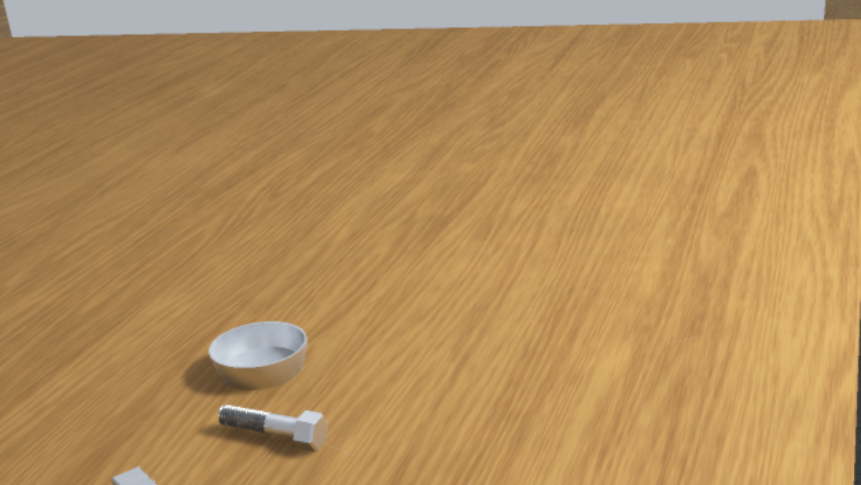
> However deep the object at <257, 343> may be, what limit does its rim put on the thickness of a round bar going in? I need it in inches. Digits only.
2
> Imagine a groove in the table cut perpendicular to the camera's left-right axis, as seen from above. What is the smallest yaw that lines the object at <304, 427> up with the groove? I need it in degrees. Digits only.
64
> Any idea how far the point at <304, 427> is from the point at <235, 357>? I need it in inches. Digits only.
4
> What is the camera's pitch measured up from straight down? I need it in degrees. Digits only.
68
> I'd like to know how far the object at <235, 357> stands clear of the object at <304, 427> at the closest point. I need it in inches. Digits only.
1
